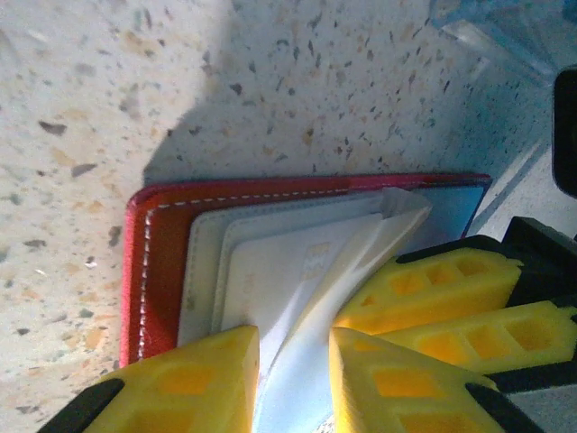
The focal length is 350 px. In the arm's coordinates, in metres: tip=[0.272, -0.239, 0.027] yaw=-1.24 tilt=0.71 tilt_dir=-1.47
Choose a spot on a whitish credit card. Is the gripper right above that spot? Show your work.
Whitish credit card: at (280, 275)
Where the gripper would land: (275, 325)
Gap right in the image ≈ 0.004 m
Gap up in the image ≈ 0.017 m
Image right, in the arm's axes = (cos(yaw), sin(yaw)) = (cos(-1.24), sin(-1.24)) = (0.325, -0.946)
Image up, in the arm's axes = (-sin(yaw), cos(yaw)) = (0.946, 0.325)
Move = gap right · image right + gap up · image up = 0.004 · (0.325, -0.946) + 0.017 · (0.946, 0.325) = (0.017, 0.002) m
Target = tip + move = (0.272, -0.239) + (0.017, 0.002) = (0.289, -0.237) m
Length of the move = √(0.017² + 0.002²) = 0.017 m
Lined up (within 0.02 m)? 0.017 < 0.02, so yes
